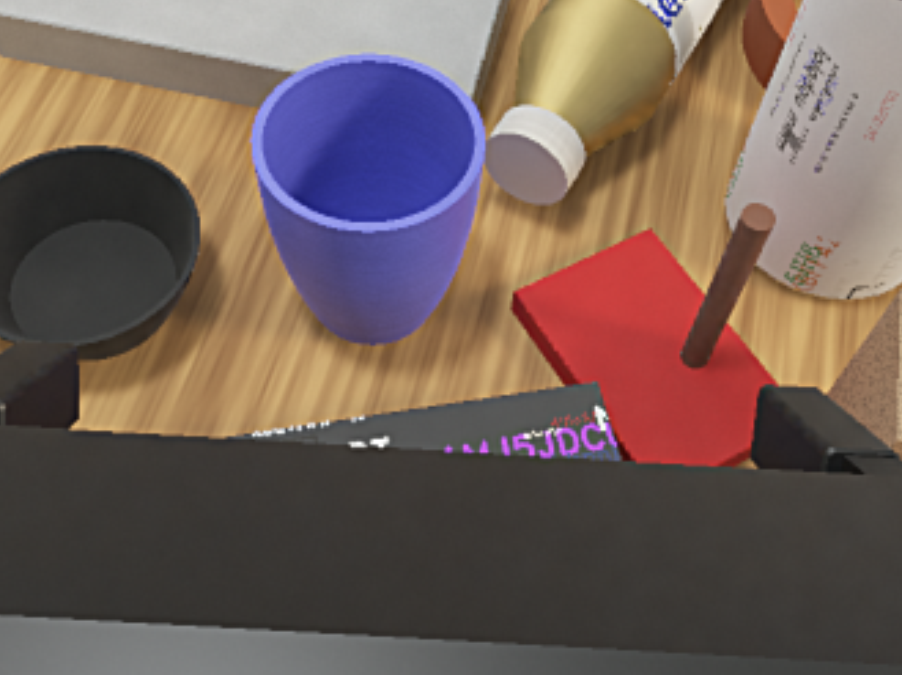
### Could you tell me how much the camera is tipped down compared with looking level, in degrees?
59 degrees

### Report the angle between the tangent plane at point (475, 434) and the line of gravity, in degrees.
90 degrees

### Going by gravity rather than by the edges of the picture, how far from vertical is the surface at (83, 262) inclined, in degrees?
90 degrees

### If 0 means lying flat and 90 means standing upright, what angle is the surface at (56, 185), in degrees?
68 degrees

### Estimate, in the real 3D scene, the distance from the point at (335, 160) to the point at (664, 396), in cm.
12 cm

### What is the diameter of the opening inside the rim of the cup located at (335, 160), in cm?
6 cm

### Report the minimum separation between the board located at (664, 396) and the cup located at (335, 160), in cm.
2 cm

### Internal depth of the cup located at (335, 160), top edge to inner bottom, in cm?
7 cm

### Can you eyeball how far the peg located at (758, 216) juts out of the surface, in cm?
7 cm

